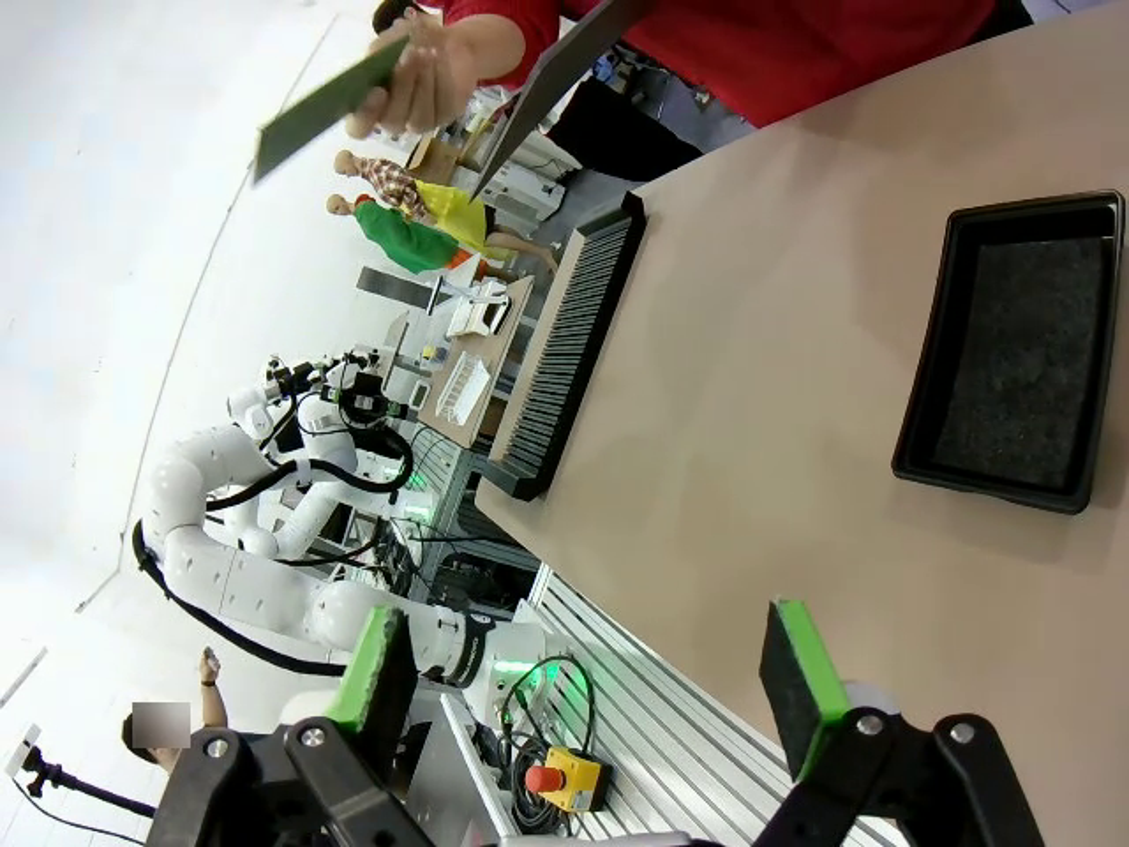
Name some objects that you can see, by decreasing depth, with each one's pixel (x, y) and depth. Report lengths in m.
- mannequin: [417, 247]; 4.543 m
- yellow emergency stop box: [586, 779]; 0.757 m
- black plastic tray: [1008, 396]; 0.310 m

